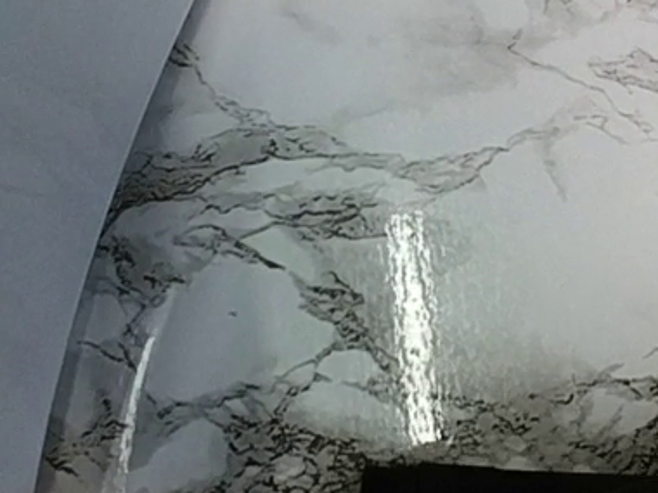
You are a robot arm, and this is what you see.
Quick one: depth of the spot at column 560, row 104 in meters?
0.189 metres.
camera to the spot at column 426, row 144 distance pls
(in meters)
Approximately 0.185 metres.
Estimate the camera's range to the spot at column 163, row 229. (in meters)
It's about 0.177 metres away.
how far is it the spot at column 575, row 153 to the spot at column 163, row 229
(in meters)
0.138 metres
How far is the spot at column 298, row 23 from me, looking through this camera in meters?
I'd say 0.194 metres.
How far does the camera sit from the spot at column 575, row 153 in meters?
The depth is 0.185 metres.
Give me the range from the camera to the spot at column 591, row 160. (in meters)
I'd say 0.185 metres.
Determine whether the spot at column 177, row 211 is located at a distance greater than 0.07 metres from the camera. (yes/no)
yes
